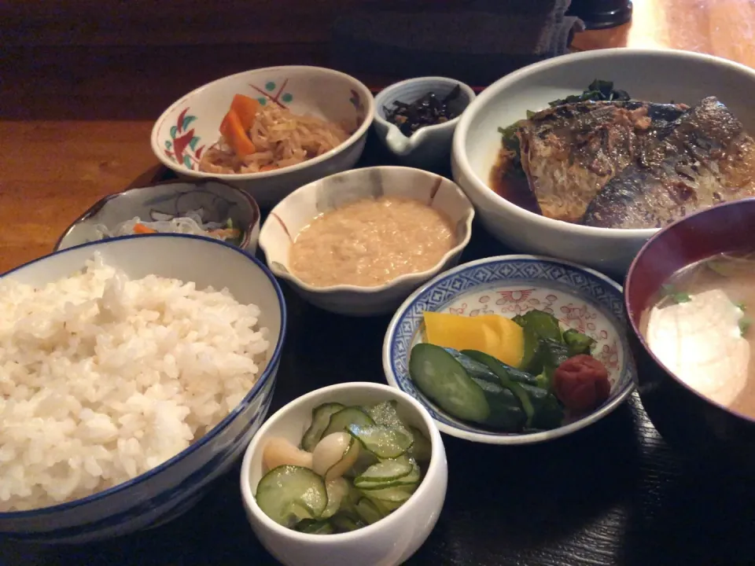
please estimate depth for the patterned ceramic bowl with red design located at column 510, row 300 0.419m.
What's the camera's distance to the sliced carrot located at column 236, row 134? 0.515m.
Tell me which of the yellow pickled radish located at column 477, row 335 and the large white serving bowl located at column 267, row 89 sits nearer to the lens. The yellow pickled radish.
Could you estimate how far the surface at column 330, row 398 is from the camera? 0.348m.
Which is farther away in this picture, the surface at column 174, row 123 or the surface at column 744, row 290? The surface at column 174, row 123.
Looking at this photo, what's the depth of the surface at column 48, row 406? 0.335m.
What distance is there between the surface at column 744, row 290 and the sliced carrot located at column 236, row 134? 0.299m.
